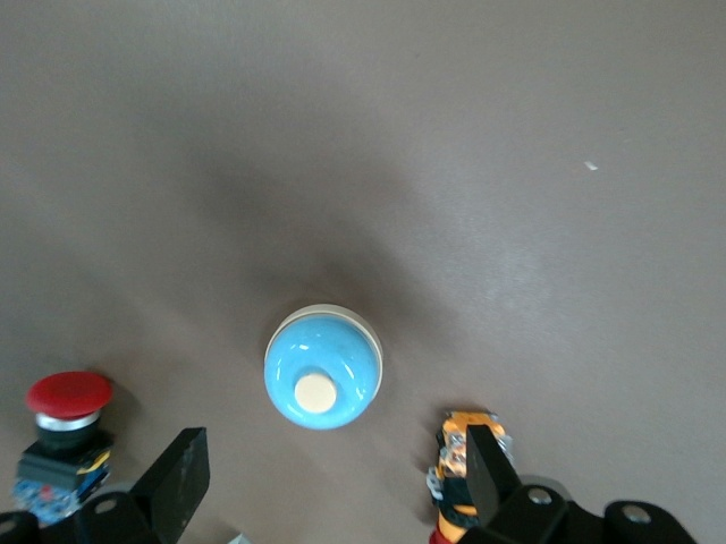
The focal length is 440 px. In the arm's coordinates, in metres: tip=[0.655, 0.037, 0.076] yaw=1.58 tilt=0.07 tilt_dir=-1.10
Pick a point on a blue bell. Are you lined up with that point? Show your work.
Blue bell: at (323, 365)
Where the gripper would land: (347, 386)
Offset right in the picture: about -0.011 m
Offset up in the picture: about 0.010 m
Picture right, in the arm's axes = (cos(yaw), sin(yaw)) = (cos(1.58), sin(1.58)) = (-0.009, 1.000)
Picture up, in the arm's axes = (-sin(yaw), cos(yaw)) = (-1.000, -0.009)
Move = offset right * picture right + offset up * picture up = -0.011 * (-0.009, 1.000) + 0.010 * (-1.000, -0.009) = (-0.010, -0.011) m
Goal = tip + move = (0.655, 0.037) + (-0.010, -0.011) = (0.645, 0.026) m
Distance to move = sqrt((-0.010)^2 + (-0.011)^2) = 0.015 m
Lined up (within 0.02 m)? 0.015 < 0.02, so yes
